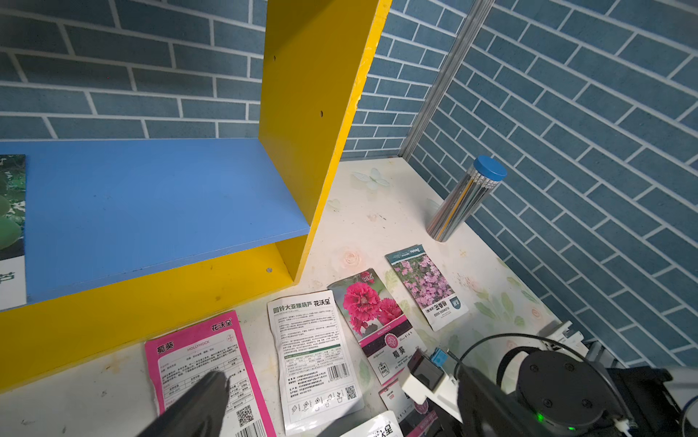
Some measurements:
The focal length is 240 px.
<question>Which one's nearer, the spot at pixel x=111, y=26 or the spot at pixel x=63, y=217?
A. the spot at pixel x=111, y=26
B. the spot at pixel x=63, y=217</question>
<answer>B</answer>
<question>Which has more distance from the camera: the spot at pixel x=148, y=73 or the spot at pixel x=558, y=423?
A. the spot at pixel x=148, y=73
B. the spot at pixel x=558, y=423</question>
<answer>A</answer>
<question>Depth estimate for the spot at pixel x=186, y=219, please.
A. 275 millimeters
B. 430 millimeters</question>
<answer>A</answer>
